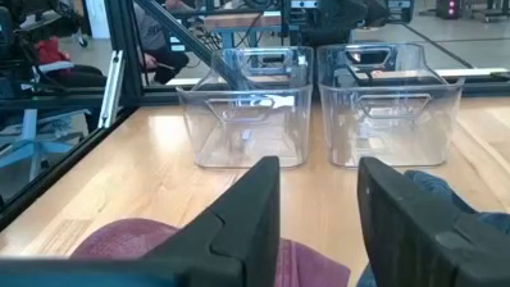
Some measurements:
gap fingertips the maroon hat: 19.3 cm.
